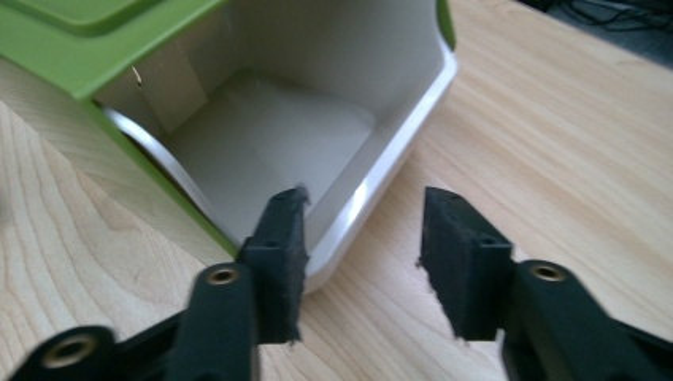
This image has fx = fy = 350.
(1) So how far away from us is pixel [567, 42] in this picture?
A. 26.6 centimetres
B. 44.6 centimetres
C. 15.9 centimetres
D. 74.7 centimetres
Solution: A.
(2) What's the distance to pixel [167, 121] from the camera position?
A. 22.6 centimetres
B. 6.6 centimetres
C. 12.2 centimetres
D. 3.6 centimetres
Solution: A.
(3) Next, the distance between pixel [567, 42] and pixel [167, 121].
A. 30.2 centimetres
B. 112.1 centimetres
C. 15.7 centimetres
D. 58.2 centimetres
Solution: A.
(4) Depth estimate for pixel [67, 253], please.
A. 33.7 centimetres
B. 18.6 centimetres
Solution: B.
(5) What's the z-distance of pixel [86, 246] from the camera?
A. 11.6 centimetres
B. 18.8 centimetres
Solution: B.
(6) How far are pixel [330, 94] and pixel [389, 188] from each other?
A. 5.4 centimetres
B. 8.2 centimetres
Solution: B.
